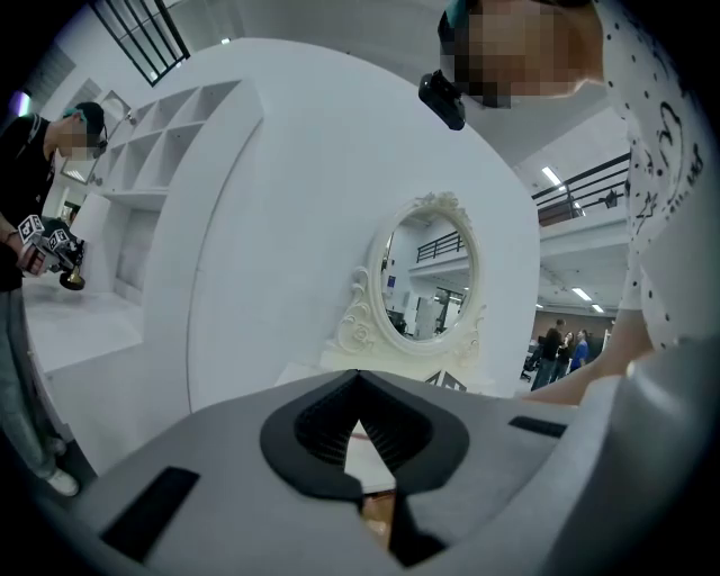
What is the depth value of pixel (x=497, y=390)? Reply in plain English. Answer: Pixel (x=497, y=390) appears at a camera distance of 75.0 cm.
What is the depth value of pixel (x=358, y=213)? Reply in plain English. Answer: Pixel (x=358, y=213) appears at a camera distance of 65.4 cm.
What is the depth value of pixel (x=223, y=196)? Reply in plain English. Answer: Pixel (x=223, y=196) appears at a camera distance of 58.6 cm.
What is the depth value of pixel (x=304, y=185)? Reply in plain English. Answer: Pixel (x=304, y=185) appears at a camera distance of 62.9 cm.
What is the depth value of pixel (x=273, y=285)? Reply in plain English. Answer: Pixel (x=273, y=285) appears at a camera distance of 61.9 cm.
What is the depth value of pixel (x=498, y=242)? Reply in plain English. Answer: Pixel (x=498, y=242) appears at a camera distance of 74.0 cm.
